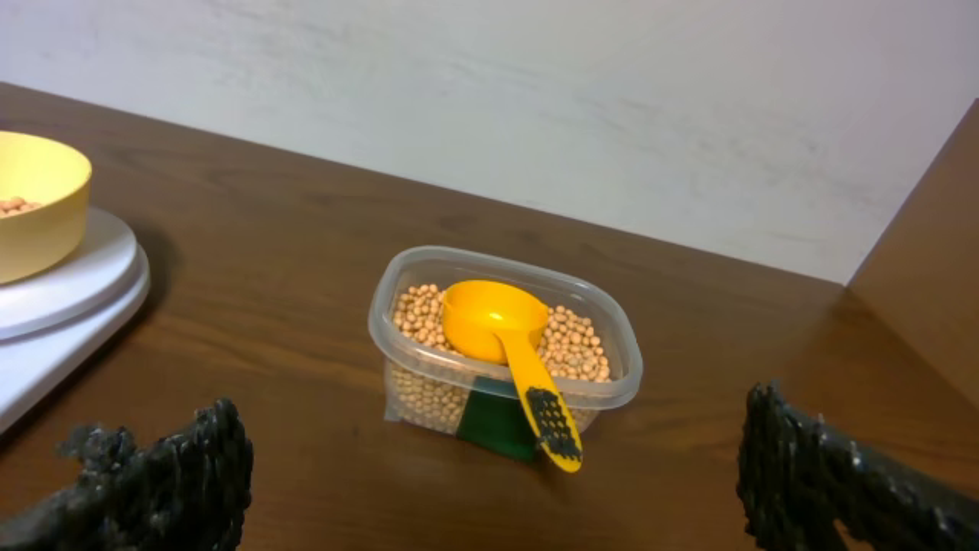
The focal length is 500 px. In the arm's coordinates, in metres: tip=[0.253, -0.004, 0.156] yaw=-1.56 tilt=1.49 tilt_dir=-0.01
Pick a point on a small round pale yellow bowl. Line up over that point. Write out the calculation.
Small round pale yellow bowl: at (46, 170)
Where the gripper would land: below the image
Gap right in the image ≈ -0.261 m
Gap up in the image ≈ 0.226 m
Image right, in the arm's axes = (cos(yaw), sin(yaw)) = (cos(-1.56), sin(-1.56)) = (0.011, -1.000)
Image up, in the arm's axes = (-sin(yaw), cos(yaw)) = (1.000, 0.011)
Move = gap right × image right + gap up × image up = -0.261 × (0.011, -1.000) + 0.226 × (1.000, 0.011) = (0.223, 0.263) m
New position = tip + move = (0.253, -0.004) + (0.223, 0.263) = (0.476, 0.259) m
Distance to move = √(0.223² + 0.263²) = 0.345 m
Lined up before the move (within 0.02 m)? 0.345 ≥ 0.02, so no
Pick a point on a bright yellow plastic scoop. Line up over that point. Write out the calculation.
Bright yellow plastic scoop: at (481, 326)
Where the gripper would land: below the image
Gap right in the image ≈ 0.017 m
Gap up in the image ≈ 0.167 m
Image right, in the arm's axes = (cos(yaw), sin(yaw)) = (cos(-1.56), sin(-1.56)) = (0.011, -1.000)
Image up, in the arm's axes = (-sin(yaw), cos(yaw)) = (1.000, 0.011)
Move = gap right × image right + gap up × image up = 0.017 × (0.011, -1.000) + 0.167 × (1.000, 0.011) = (0.167, -0.015) m
New position = tip + move = (0.253, -0.004) + (0.167, -0.015) = (0.420, -0.019) m
Distance to move = √(0.167² + (-0.015)²) = 0.168 m
Lined up before the move (within 0.02 m)? 0.168 ≥ 0.02, so no
